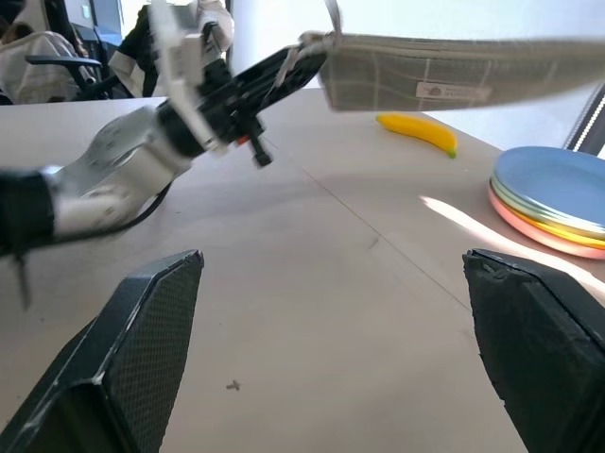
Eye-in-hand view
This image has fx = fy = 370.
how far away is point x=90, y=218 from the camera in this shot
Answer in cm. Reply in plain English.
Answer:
About 26.9 centimetres.
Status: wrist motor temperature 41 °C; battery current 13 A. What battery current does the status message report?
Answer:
The reported battery current is 13 A.
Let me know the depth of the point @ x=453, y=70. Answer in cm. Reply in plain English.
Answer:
The depth is 29.3 centimetres.
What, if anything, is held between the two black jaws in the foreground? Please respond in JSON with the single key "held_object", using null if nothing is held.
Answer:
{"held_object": null}
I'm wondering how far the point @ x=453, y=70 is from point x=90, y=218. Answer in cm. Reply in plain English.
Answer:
Around 30.0 centimetres.
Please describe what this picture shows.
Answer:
The picture shows a pale tabletop seen between two black gripper jaws, with a robot arm on the left, a checked grey cloth item with a label at the top, a yellow banana, and a stack of colourful plates on the right.
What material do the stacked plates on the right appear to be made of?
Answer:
The plates appear to be made of plastic.
